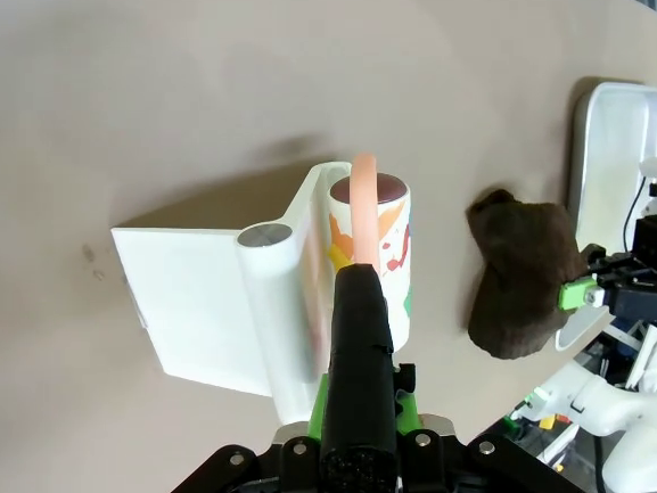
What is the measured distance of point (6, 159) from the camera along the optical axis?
160 mm

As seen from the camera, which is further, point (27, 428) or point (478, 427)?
point (478, 427)

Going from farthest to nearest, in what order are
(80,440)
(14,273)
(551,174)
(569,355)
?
(569,355)
(551,174)
(80,440)
(14,273)

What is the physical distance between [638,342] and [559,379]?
162.1 cm

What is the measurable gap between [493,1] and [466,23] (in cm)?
4.2

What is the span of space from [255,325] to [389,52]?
191 mm

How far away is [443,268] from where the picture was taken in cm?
34.8

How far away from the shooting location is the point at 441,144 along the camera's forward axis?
0.976ft

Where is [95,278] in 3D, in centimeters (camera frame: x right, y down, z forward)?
(-13.1, 1.7, 20.6)

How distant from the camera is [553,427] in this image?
1.05 m

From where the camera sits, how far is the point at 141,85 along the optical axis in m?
0.18

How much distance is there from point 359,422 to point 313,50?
0.674 ft

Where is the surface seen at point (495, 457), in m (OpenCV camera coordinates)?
(0.041, 0.051, 0.085)

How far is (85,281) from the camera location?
204 millimetres

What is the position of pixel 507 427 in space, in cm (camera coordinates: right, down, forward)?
(38.6, 38.6, 77.2)

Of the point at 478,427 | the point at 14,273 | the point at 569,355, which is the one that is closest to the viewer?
the point at 14,273

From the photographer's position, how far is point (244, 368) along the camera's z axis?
212 millimetres

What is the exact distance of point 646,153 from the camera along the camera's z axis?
1.689ft

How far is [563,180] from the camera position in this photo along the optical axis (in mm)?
406

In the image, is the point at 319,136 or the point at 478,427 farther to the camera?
the point at 478,427

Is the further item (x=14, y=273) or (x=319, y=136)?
(x=319, y=136)

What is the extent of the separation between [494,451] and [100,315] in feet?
0.71

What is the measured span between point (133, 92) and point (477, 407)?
1.682 feet
